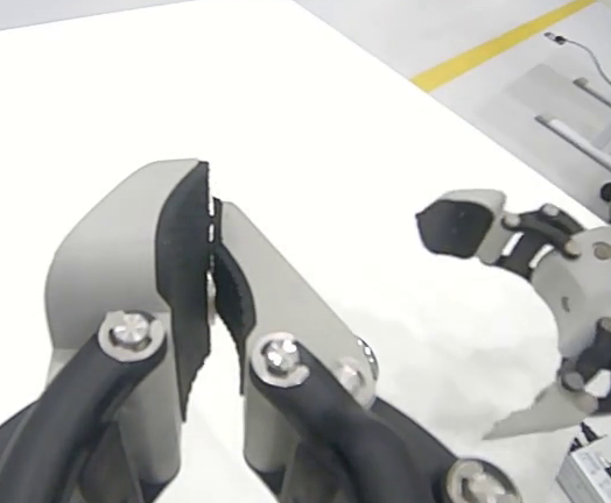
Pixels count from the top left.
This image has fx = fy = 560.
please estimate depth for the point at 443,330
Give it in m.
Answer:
around 0.466 m
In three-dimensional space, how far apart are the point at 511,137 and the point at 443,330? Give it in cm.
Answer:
around 202.6 cm
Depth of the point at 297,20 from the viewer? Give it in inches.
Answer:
around 29.4 in
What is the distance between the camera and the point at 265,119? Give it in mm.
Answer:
around 566 mm
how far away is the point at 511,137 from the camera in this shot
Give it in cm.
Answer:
around 229.5 cm
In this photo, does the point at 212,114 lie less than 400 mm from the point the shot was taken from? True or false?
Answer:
false
